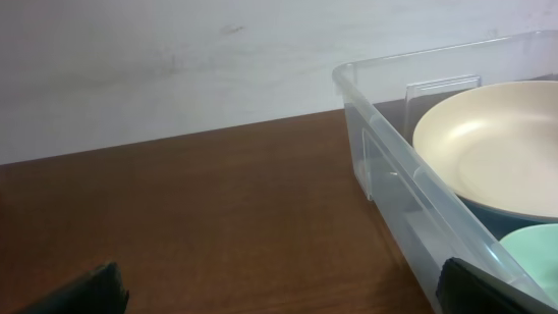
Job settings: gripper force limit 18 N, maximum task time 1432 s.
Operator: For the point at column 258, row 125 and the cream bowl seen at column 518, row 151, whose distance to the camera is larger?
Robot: The point at column 258, row 125
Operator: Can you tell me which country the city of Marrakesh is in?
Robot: Morocco
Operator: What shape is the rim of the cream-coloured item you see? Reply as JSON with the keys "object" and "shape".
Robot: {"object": "cream bowl", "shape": "round"}
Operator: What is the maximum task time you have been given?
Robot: 1432 s
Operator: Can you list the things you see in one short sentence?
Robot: I see a clear plastic bin holding a cream bowl and a pale green dish, on a brown surface by a pale wall, with my dark gripper tips at the edge.
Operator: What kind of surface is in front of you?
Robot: A dark brown tabletop
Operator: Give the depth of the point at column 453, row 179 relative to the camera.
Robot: 35.3 cm
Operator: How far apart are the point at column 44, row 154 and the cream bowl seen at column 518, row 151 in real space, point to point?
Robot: 77.8 cm
